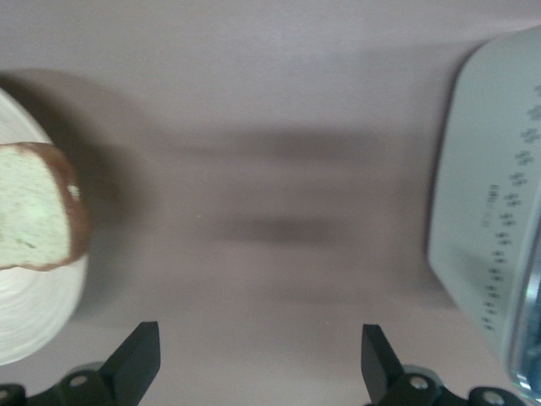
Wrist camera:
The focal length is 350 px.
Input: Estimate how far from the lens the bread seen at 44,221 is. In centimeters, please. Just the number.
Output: 33.2
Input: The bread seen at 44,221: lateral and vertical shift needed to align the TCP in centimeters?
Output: left 22.3, up 2.6
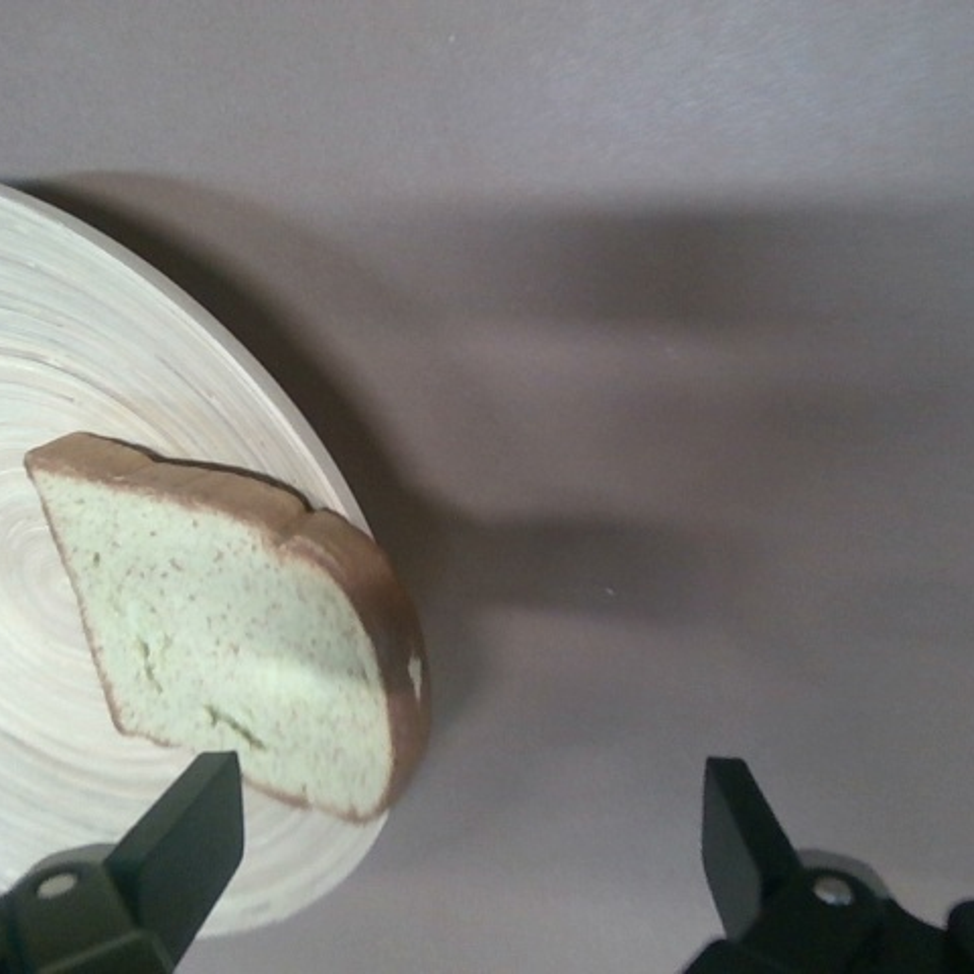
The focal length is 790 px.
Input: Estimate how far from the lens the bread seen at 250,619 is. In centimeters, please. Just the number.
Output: 23.0
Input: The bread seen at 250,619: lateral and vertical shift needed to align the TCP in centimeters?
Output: left 7.1, up 1.4
